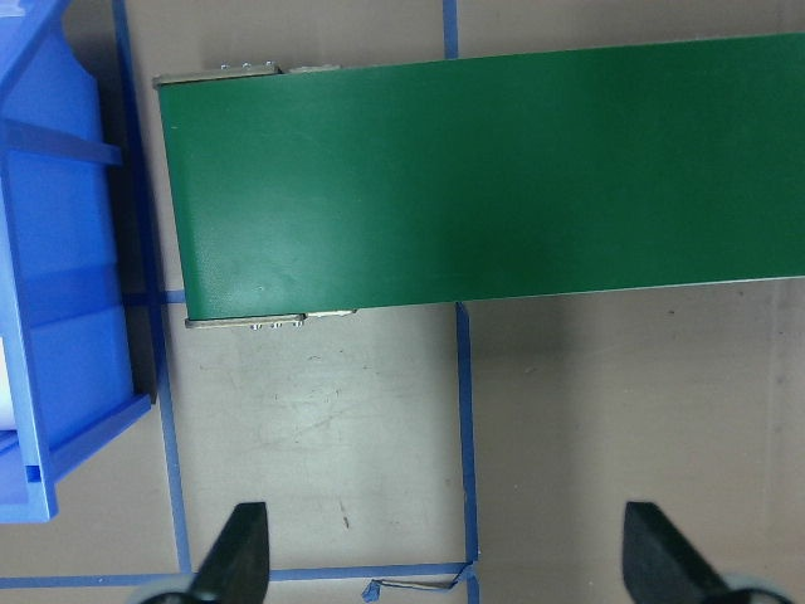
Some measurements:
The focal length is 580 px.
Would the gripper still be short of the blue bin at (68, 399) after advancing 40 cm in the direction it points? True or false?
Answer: False
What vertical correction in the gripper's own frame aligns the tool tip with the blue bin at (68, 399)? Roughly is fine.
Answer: Down by 3 cm
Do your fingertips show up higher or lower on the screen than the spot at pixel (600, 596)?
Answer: Higher
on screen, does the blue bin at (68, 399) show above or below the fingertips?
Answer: Above
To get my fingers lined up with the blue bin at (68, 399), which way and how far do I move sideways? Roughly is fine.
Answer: Left by 23 cm
